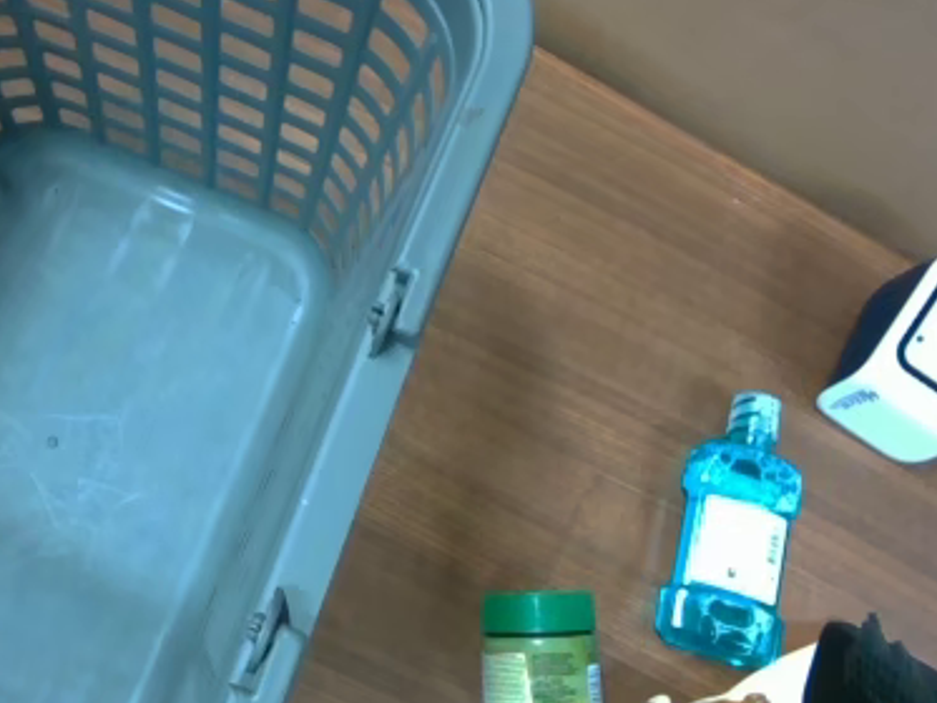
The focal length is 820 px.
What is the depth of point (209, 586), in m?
0.444
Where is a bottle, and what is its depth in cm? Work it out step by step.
Location: (719, 621)
Opposite edges: (715, 659), (753, 393)
Span in the image = √((753 − 715)² + (659 − 393)²) = 269 px
Physical span ≈ 17.3 cm
Distance from the camera = focal length × physical span / span in the image = 820 × 17.3 / 269 = 52.7 cm
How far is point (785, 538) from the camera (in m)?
0.524
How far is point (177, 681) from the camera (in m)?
0.415
